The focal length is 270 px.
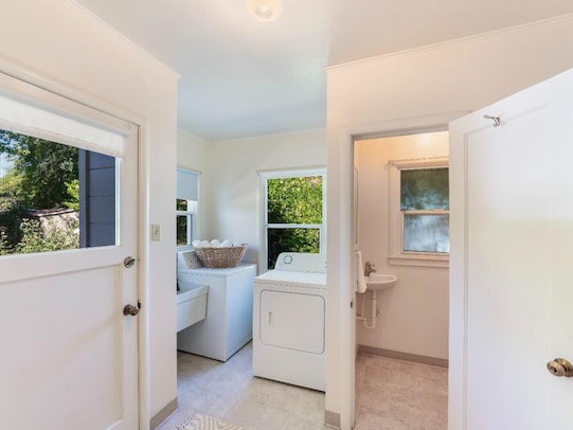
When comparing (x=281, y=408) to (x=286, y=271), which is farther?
(x=286, y=271)

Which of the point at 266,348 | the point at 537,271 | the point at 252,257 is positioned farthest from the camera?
the point at 252,257

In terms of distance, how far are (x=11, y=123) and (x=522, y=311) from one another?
2263 millimetres

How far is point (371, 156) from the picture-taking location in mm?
2933

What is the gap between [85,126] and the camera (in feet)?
4.57

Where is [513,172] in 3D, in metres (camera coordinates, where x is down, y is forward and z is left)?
(-0.19, 1.20, -0.98)

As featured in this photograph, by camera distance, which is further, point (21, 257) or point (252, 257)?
point (252, 257)

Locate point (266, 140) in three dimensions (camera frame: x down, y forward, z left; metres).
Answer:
(-0.93, 3.40, 0.25)

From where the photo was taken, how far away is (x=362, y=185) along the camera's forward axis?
2.97m

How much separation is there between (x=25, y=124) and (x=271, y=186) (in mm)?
2527

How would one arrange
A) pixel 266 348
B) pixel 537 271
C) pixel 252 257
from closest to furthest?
pixel 537 271, pixel 266 348, pixel 252 257

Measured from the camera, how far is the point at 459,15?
55.5 inches

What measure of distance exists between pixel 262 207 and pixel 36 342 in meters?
2.52

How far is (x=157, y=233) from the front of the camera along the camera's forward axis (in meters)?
1.79

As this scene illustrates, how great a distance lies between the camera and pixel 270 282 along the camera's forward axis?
237 centimetres

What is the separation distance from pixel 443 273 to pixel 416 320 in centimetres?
53

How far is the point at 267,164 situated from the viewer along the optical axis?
134 inches

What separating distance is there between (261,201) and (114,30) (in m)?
2.23

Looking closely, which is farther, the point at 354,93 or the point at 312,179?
the point at 312,179

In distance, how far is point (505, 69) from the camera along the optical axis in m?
1.52

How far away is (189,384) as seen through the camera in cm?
227

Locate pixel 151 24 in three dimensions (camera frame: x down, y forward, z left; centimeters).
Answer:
(-101, 146, 72)

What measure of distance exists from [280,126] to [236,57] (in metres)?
1.34
